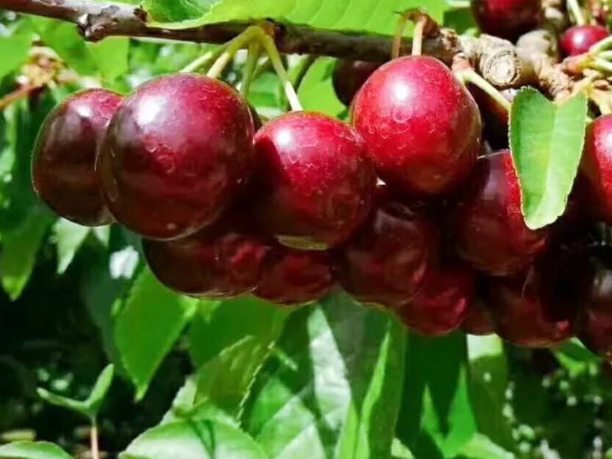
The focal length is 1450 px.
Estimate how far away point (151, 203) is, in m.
0.225
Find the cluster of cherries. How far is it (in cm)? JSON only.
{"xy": [424, 194], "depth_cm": 25.0}
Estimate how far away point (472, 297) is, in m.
0.270
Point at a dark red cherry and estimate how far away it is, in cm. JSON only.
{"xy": [175, 155], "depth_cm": 22.3}
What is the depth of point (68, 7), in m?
0.251
